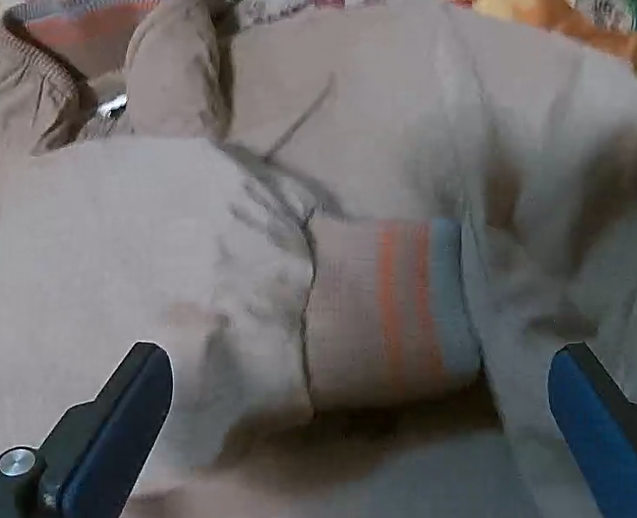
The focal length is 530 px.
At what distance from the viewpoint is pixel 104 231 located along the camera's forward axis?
0.614 ft

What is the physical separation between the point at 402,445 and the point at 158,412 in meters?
0.074

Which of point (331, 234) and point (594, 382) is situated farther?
point (331, 234)

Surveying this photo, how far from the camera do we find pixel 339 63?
0.219 meters

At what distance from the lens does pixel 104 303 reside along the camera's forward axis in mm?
180

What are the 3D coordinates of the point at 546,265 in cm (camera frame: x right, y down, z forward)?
(6.9, 0.3, 15.1)

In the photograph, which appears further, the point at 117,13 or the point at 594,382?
the point at 117,13

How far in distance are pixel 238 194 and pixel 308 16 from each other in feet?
0.397

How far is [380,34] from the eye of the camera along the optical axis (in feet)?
0.683

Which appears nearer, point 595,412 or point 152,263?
point 595,412

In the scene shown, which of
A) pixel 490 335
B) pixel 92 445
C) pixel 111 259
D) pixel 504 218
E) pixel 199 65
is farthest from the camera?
pixel 199 65

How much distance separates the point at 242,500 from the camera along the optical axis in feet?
0.493

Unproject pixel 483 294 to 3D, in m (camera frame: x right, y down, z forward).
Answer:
(0.046, 0.010, 0.143)

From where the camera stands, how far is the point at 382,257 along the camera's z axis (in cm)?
15.0

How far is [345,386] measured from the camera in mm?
138

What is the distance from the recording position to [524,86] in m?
0.191

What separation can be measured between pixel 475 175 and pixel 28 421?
0.608 feet

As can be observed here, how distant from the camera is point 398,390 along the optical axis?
0.141 meters

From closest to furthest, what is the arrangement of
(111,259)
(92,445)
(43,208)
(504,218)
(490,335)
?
(92,445) < (490,335) < (504,218) < (111,259) < (43,208)

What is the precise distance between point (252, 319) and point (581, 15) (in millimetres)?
204

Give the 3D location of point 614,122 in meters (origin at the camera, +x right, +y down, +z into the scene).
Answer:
(0.101, -0.045, 0.157)

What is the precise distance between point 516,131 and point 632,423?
0.128 metres

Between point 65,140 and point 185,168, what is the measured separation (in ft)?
0.448
